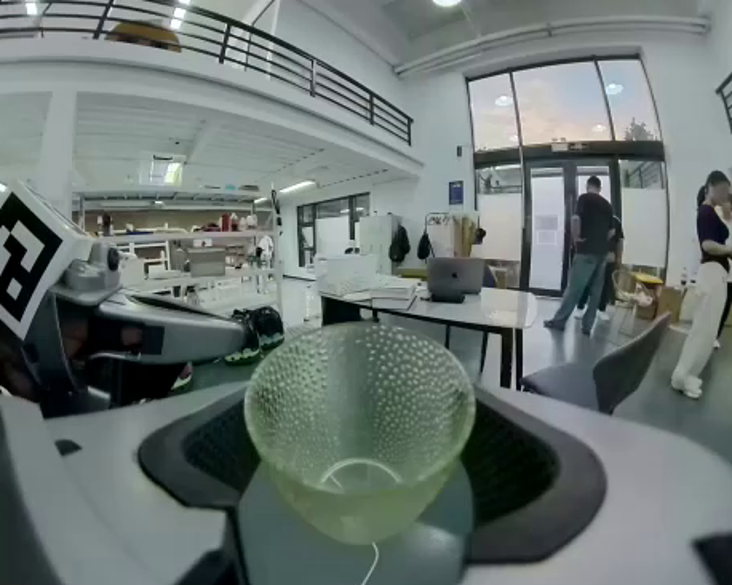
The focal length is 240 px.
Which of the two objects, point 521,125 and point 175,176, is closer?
point 175,176

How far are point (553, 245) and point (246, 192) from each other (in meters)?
4.904

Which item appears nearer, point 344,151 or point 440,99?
point 344,151

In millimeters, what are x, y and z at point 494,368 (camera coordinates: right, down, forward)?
(1065, 645, 1856)

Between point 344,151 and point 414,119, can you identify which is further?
point 414,119

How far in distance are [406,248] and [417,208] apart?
959 mm

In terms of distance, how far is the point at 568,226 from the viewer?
11.218 ft

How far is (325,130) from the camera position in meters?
2.816

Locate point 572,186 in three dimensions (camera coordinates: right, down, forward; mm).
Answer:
(3623, -1765, 3203)

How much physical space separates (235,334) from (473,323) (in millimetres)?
917

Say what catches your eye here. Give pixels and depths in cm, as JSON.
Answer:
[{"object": "grey laptop", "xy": [453, 278], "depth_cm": 126.4}]

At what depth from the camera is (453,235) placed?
14.123 feet

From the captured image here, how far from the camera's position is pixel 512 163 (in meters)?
3.754

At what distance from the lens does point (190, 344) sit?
13.4cm

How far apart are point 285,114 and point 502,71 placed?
4466 millimetres

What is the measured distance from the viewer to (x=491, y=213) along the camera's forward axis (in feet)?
13.911

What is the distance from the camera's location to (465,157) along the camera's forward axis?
4.083 meters

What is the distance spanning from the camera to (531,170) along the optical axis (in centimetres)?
359.3
